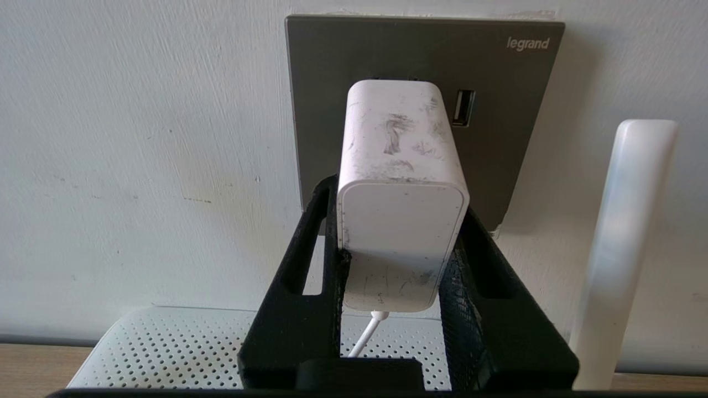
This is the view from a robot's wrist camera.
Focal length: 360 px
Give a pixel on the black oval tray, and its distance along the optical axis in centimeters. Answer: I can't tell, because I don't see any black oval tray.
How far is the dark grey wall socket seen at (497,137) from where the picture was taken? Answer: 13.9 cm
How much distance lies between the white router seen at (166,349) and the point at (90,209), point to point? Answer: 8.4 cm
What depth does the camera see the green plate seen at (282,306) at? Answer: I'd need a view that shows the green plate, and this one doesn't.
